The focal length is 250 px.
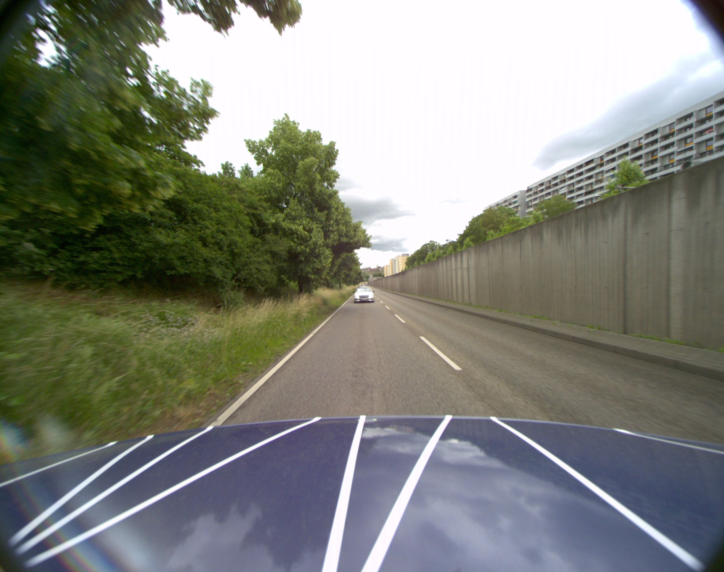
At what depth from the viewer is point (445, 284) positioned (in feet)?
61.6

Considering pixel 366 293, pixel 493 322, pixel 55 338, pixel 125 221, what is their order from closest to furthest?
pixel 125 221 < pixel 55 338 < pixel 493 322 < pixel 366 293

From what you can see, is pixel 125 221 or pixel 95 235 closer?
pixel 125 221

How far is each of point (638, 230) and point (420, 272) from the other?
21.4 meters

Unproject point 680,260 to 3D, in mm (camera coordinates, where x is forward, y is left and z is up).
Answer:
(4819, -6012, 541)

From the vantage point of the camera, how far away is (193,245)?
286 inches

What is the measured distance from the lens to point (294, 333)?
8.95 metres

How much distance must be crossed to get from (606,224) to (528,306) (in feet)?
12.9

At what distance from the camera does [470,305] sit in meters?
14.6

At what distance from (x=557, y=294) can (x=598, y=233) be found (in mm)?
2207

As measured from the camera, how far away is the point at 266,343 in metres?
6.96

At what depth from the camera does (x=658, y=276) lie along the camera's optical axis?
17.1 ft

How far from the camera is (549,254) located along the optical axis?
8.17 metres

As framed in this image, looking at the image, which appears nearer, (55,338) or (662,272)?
(55,338)

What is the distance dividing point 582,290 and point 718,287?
2744 mm

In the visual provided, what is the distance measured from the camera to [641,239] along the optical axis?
5.45 meters

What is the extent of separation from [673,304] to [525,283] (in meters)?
4.60

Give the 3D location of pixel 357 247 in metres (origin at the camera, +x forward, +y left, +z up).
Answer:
(15.84, 0.36, 2.60)

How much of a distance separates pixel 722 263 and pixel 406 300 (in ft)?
65.9

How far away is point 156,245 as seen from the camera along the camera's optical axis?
639 cm

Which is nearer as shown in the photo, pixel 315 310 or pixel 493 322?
pixel 493 322

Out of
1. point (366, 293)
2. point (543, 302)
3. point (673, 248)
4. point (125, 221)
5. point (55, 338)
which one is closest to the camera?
point (125, 221)

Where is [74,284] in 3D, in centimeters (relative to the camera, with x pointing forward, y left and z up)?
(583, 662, 10)
